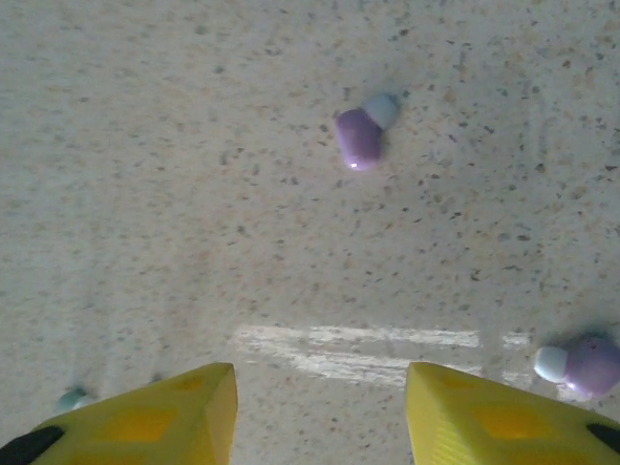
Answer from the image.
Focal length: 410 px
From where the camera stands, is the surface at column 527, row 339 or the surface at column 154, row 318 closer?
The surface at column 527, row 339.

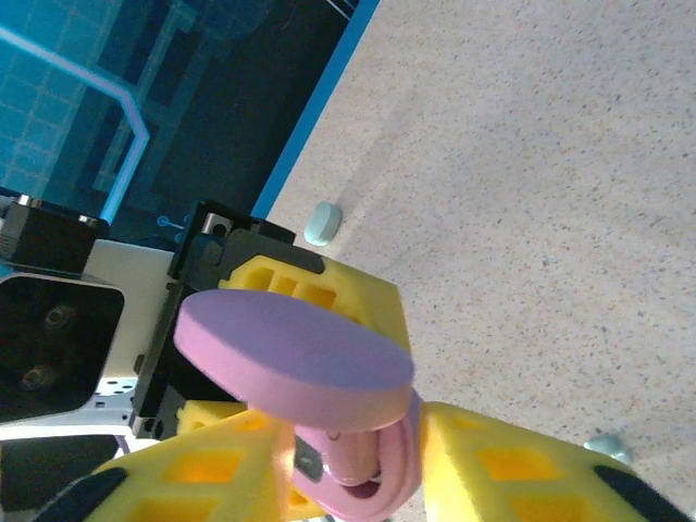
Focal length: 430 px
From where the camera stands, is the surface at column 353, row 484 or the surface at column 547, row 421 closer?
The surface at column 353, row 484.

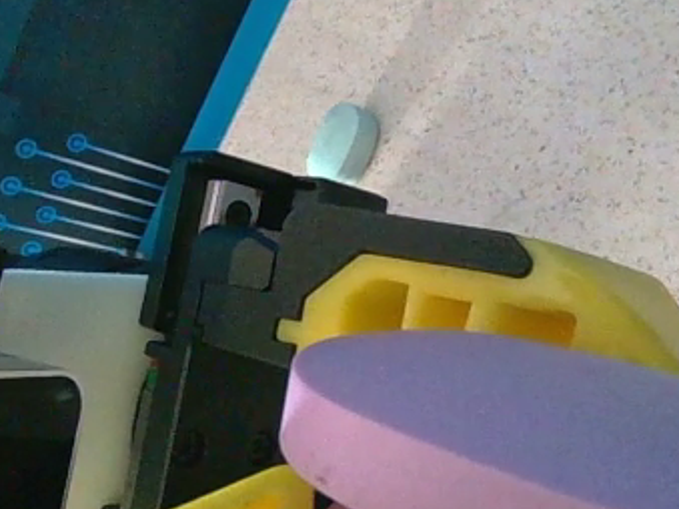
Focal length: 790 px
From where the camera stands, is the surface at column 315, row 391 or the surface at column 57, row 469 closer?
The surface at column 315, row 391.

